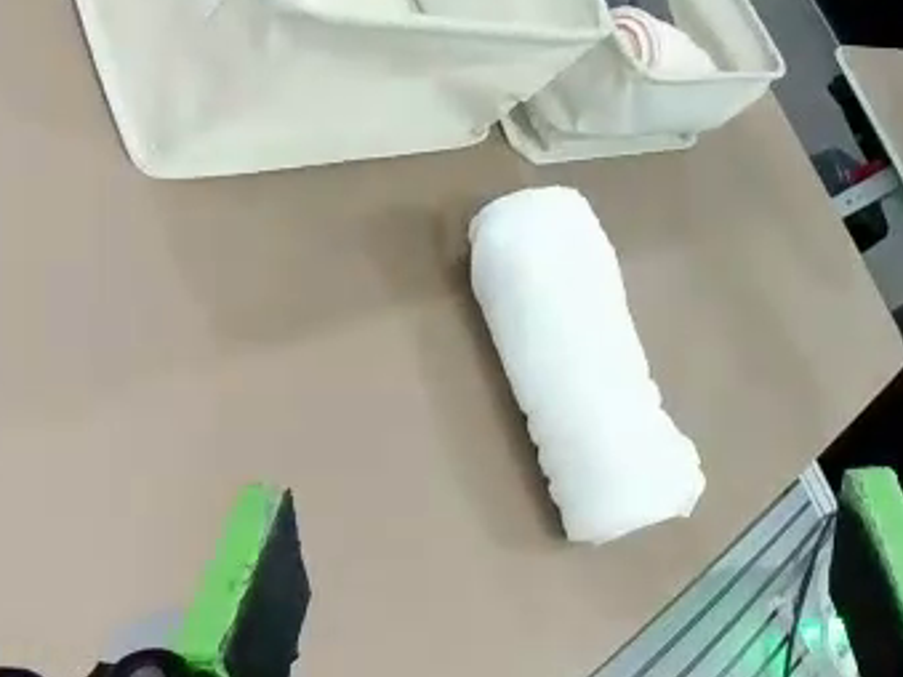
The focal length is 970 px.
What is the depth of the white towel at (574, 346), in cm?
54.7
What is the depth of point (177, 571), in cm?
36.4
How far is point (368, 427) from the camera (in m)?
0.479
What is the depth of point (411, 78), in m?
0.481
